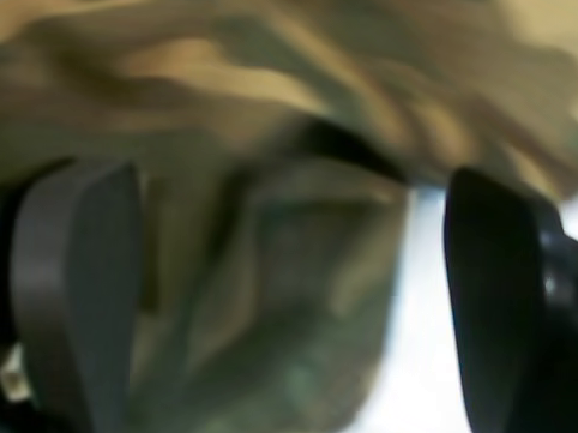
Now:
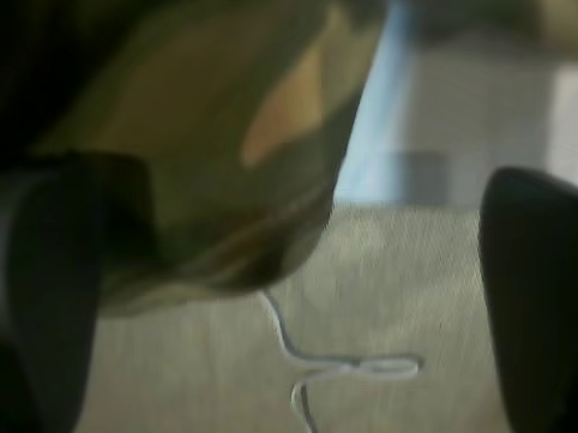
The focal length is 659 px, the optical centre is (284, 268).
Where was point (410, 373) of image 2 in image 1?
out of view
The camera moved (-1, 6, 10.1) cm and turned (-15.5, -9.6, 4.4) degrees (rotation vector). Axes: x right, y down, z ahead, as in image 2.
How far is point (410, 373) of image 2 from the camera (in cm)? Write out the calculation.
In image 1: out of view, so can't triangulate
Estimated depth ≈ 106.3 cm
